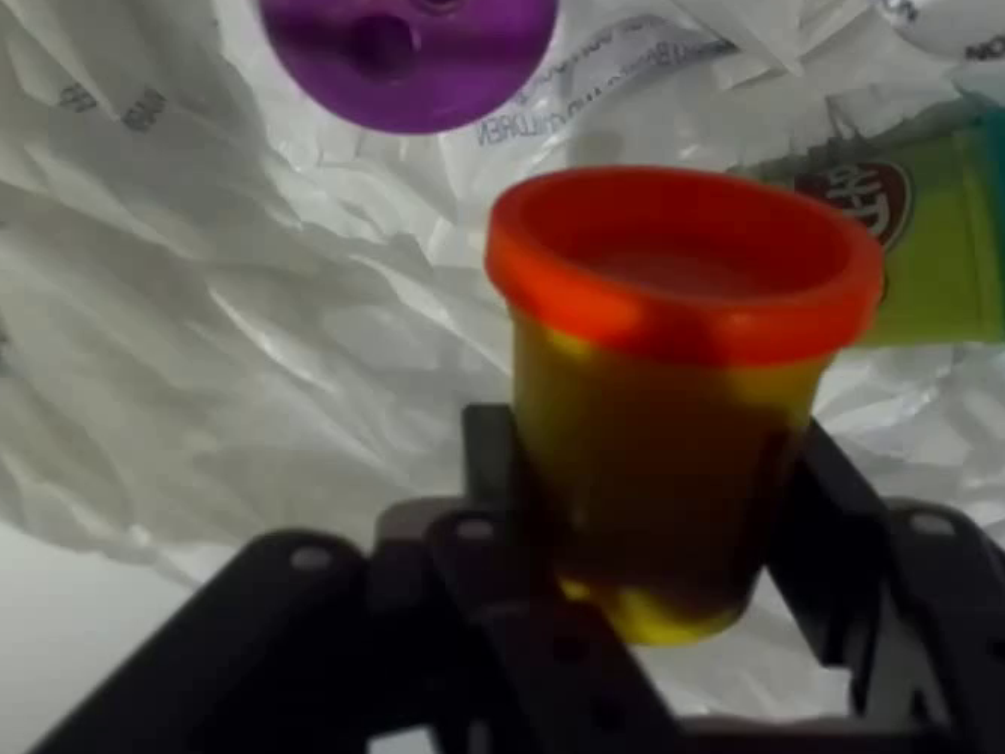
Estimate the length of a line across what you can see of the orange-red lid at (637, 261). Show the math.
Real span ≈ 4.8 cm
Edges: (486, 247), (880, 286)
Span in the image = √((880 - 486)² + (286 - 247)²) = 396 px
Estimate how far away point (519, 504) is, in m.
0.136
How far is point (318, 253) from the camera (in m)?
0.251
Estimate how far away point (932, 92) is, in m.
0.227
